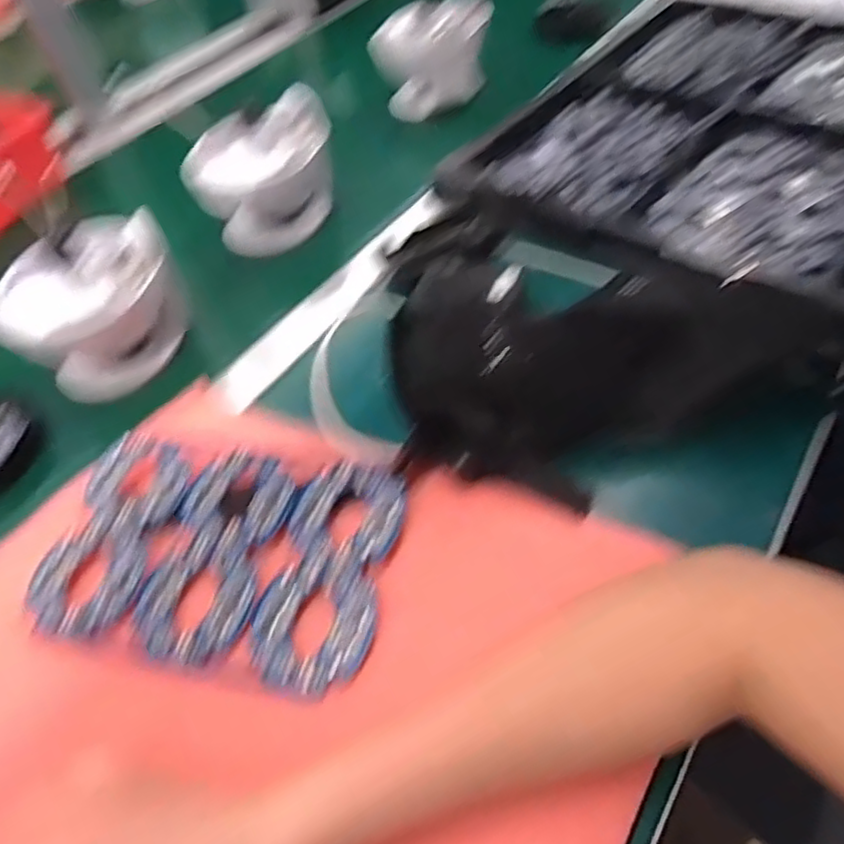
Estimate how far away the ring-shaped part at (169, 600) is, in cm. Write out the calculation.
Edge pixels: (195, 538), (195, 667)
True span ≈ 7.2 cm
Apparent span = 667 - 538 = 129 px
Focal length ≈ 670 px
Depth = focal length · true span / apparent span = 670 · 7.2 / 129 = 37.4 cm
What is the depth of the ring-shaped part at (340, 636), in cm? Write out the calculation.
Edge pixels: (335, 555), (334, 686)
True span ≈ 7.0 cm
Apparent span = √((335 - 334)² + (686 - 555)²) = 131 px
Depth = focal length · true span / apparent span = 670 · 7.0 / 131 = 35.8 cm
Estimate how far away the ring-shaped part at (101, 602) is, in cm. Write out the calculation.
Edge pixels: (31, 579), (143, 578)
True span ≈ 6.6 cm
Apparent span = √((143 - 31)² + (579 - 578)²) = 112 px
Depth = focal length · true span / apparent span = 670 · 6.6 / 112 = 39.5 cm
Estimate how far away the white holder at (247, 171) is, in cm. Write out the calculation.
Edge pixels: (189, 192), (330, 121)
True span ≈ 14.8 cm
Apparent span = √((330 - 189)² + (192 - 121)²) = 158 px
Depth = focal length · true span / apparent span = 670 · 14.8 / 158 = 62.8 cm
